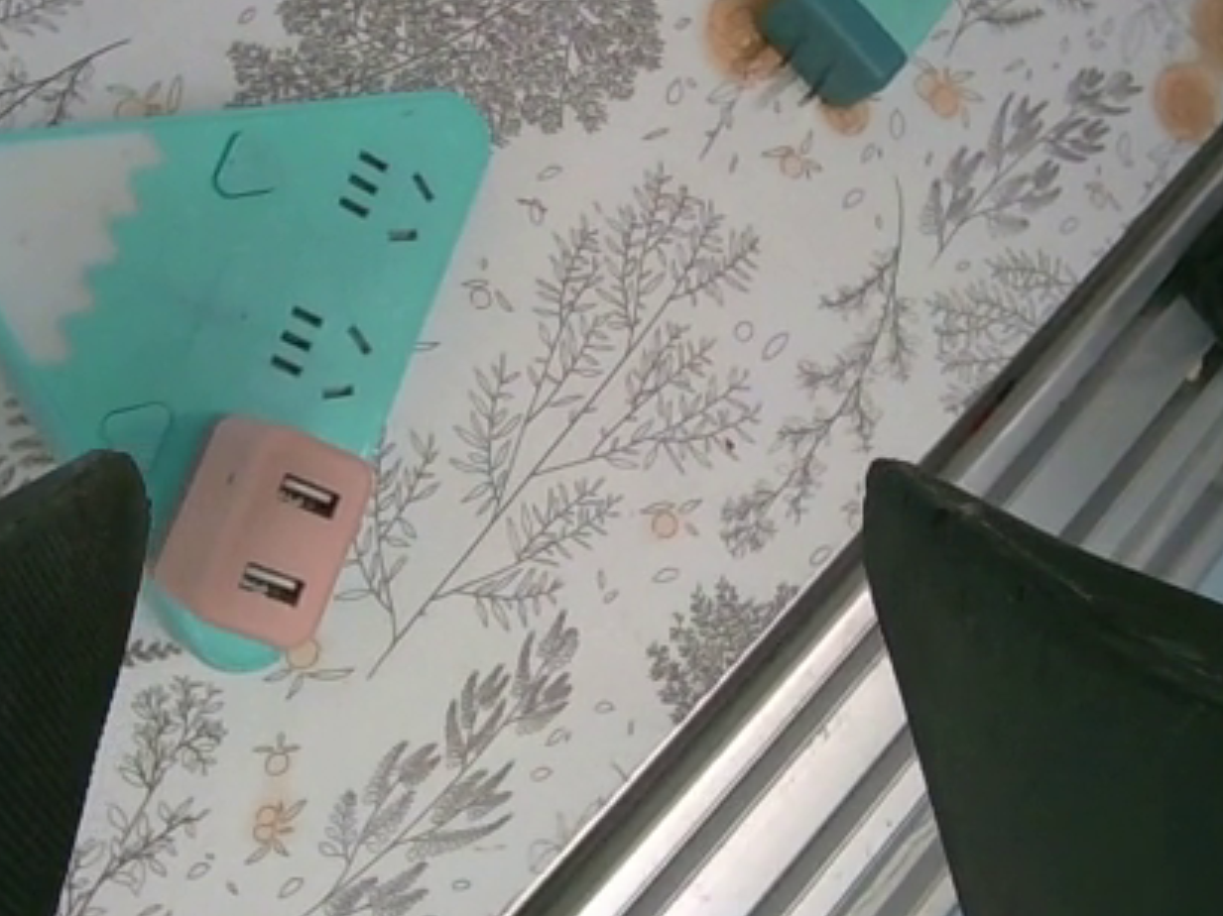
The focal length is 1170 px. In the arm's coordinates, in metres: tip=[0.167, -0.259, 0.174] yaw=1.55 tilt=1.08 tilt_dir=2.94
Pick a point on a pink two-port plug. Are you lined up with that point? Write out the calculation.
Pink two-port plug: at (263, 539)
Spot straight below the gripper: (368, 502)
Gap right in the picture ≈ -0.020 m
Gap up in the picture ≈ -0.007 m
Picture right, in the arm's axes = (cos(yaw), sin(yaw)) = (cos(1.55), sin(1.55)) = (0.021, 1.000)
Picture up, in the arm's axes = (-sin(yaw), cos(yaw)) = (-1.000, 0.021)
Move = gap right * picture right + gap up * picture up = -0.020 * (0.021, 1.000) + (-0.007) * (-1.000, 0.021) = (0.007, -0.020) m
Target = tip + move = (0.167, -0.259) + (0.007, -0.020) = (0.174, -0.279) m
Length of the move = sqrt(0.007^2 + (-0.020)^2) = 0.021 m
Lined up (within 0.02 m)? 0.021 >= 0.02, so no
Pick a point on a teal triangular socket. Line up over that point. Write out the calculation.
Teal triangular socket: at (203, 286)
Spot straight below the gripper: (368, 502)
Gap right in the picture ≈ -0.031 m
Gap up in the picture ≈ 0.050 m
Picture right, in the arm's axes = (cos(yaw), sin(yaw)) = (cos(1.55), sin(1.55)) = (0.021, 1.000)
Picture up, in the arm's axes = (-sin(yaw), cos(yaw)) = (-1.000, 0.021)
Move = gap right * picture right + gap up * picture up = -0.031 * (0.021, 1.000) + 0.050 * (-1.000, 0.021) = (-0.051, -0.030) m
Target = tip + move = (0.167, -0.259) + (-0.051, -0.030) = (0.116, -0.289) m
Length of the move = sqrt((-0.051)^2 + (-0.030)^2) = 0.059 m
Lined up already (within 0.02 m)? 0.059 >= 0.02, so no
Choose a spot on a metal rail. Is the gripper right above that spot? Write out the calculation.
Metal rail: at (822, 733)
Spot straight below the gripper: (368, 502)
Gap right in the picture ≈ 0.153 m
Gap up in the picture ≈ -0.063 m
Picture right, in the arm's axes = (cos(yaw), sin(yaw)) = (cos(1.55), sin(1.55)) = (0.021, 1.000)
Picture up, in the arm's axes = (-sin(yaw), cos(yaw)) = (-1.000, 0.021)
Move = gap right * picture right + gap up * picture up = 0.153 * (0.021, 1.000) + (-0.063) * (-1.000, 0.021) = (0.066, 0.152) m
Target = tip + move = (0.167, -0.259) + (0.066, 0.152) = (0.233, -0.107) m
Length of the move = sqrt(0.066^2 + 0.152^2) = 0.166 m
Lined up (within 0.02 m)? 0.166 >= 0.02, so no
